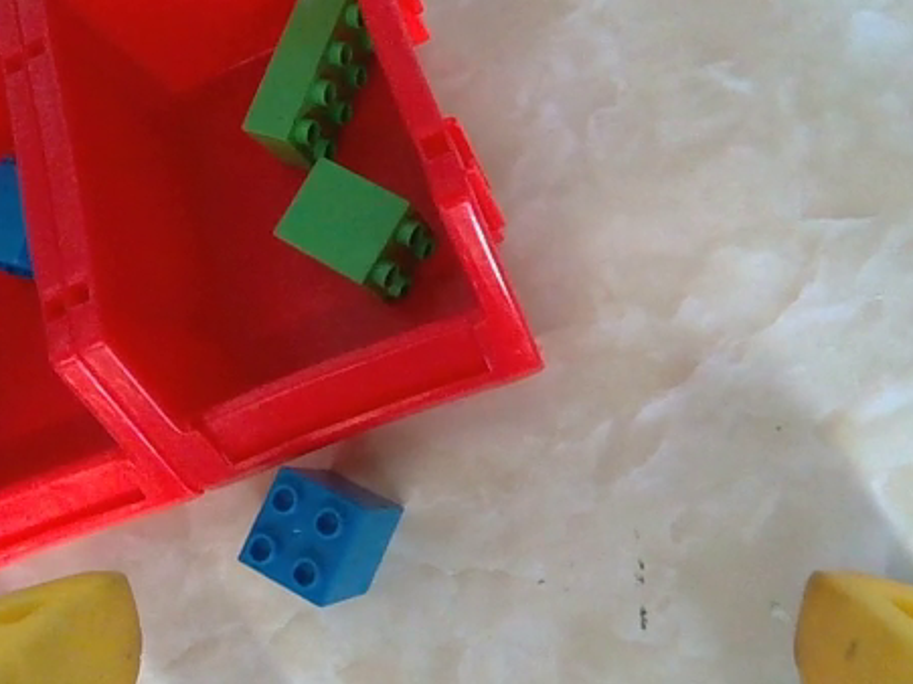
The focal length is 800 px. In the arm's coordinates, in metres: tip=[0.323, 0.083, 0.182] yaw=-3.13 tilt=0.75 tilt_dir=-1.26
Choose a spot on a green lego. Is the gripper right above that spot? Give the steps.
Green lego: pixel (345, 221)
Spot straight below the gripper: (606, 553)
Offset right in the picture: about -0.077 m
Offset up in the picture: about 0.107 m
Picture right, in the arm's axes = (cos(yaw), sin(yaw)) = (cos(-3.13), sin(-3.13)) = (-1.000, -0.012)
Picture up, in the arm's axes = (-sin(yaw), cos(yaw)) = (0.012, -1.000)
Move = offset right * picture right + offset up * picture up = -0.077 * (-1.000, -0.012) + 0.107 * (0.012, -1.000) = (0.078, -0.106) m
Goal = tip + move = (0.323, 0.083) + (0.078, -0.106) = (0.401, -0.023) m
Distance to move = sqrt(0.078^2 + (-0.106)^2) = 0.132 m
Lined up (within 0.02 m)? 0.132 >= 0.02, so no
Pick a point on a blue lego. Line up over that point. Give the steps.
Blue lego: pixel (322, 531)
Spot straight below the gripper: (606, 553)
Offset right in the picture: about -0.079 m
Offset up in the picture: about 0.008 m
Picture right, in the arm's axes = (cos(yaw), sin(yaw)) = (cos(-3.13), sin(-3.13)) = (-1.000, -0.012)
Picture up, in the arm's axes = (-sin(yaw), cos(yaw)) = (0.012, -1.000)
Move = offset right * picture right + offset up * picture up = -0.079 * (-1.000, -0.012) + 0.008 * (0.012, -1.000) = (0.079, -0.007) m
Goal = tip + move = (0.323, 0.083) + (0.079, -0.007) = (0.402, 0.076) m
Distance to move = sqrt(0.079^2 + (-0.007)^2) = 0.079 m
Lined up to begin with (within 0.02 m)? 0.079 >= 0.02, so no
